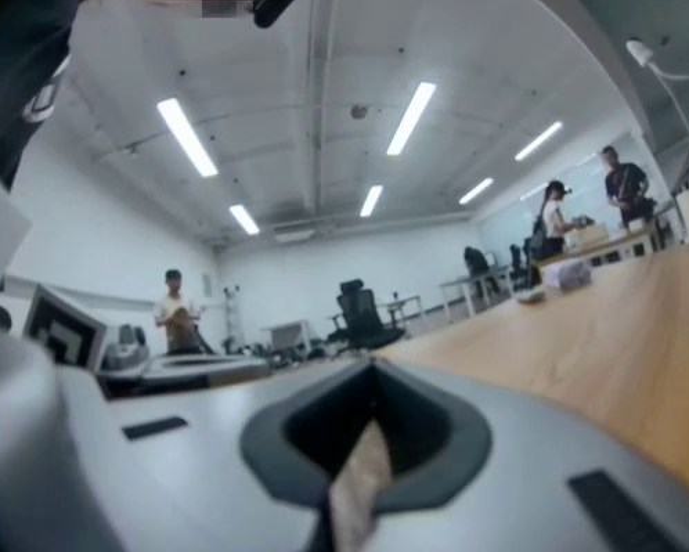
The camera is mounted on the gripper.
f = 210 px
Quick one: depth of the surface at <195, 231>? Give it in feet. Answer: Approximately 13.9 feet.
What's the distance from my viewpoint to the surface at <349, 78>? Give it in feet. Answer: Approximately 6.6 feet.
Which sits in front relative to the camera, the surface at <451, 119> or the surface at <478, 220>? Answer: The surface at <451, 119>.
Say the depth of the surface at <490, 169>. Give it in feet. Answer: Approximately 15.2 feet.
